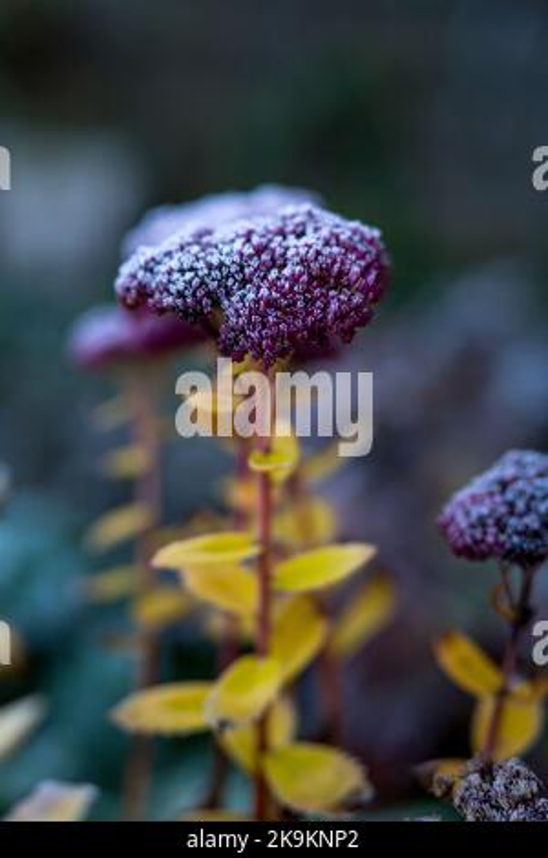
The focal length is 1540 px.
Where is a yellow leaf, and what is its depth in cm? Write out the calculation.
Location: (207, 550)
Opposite edges: (152, 559), (254, 544)
Size in pixels = √((254 - 152)² + (559 - 544)²) = 103 px
True size ≈ 3.7 cm
Distance = focal length × true size / size in pixels = 1540 × 3.7 / 103 = 55.3 cm
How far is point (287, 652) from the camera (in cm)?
60.6
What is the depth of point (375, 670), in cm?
88.2
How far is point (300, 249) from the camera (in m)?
0.498
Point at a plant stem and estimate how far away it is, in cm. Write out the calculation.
Location: (147, 581)
Opposite edges: (139, 818), (147, 373)
Size in pixels = √((147 - 139)² + (818 - 373)²) = 445 px
True size ≈ 21.9 cm
Distance = focal length × true size / size in pixels = 1540 × 21.9 / 445 = 75.8 cm
